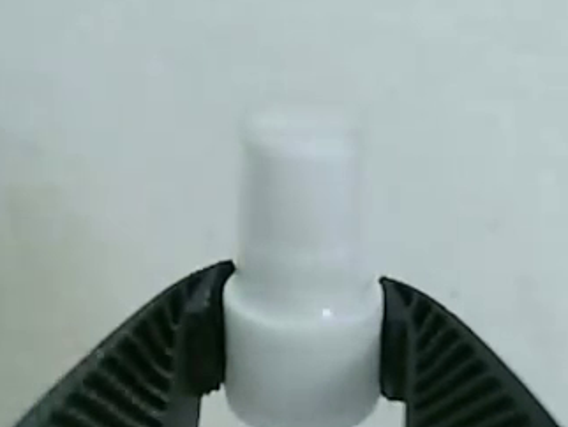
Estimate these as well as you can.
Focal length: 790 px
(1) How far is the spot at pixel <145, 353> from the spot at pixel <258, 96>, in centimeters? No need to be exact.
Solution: about 16 cm
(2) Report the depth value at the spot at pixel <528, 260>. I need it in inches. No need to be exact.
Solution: about 10 in
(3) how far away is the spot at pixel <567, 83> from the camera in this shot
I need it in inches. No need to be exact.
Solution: about 10 in
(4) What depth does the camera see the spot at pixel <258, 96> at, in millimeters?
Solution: about 263 mm
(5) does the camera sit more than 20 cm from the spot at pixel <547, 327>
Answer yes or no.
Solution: yes
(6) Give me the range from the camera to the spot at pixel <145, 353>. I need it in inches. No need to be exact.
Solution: about 5 in
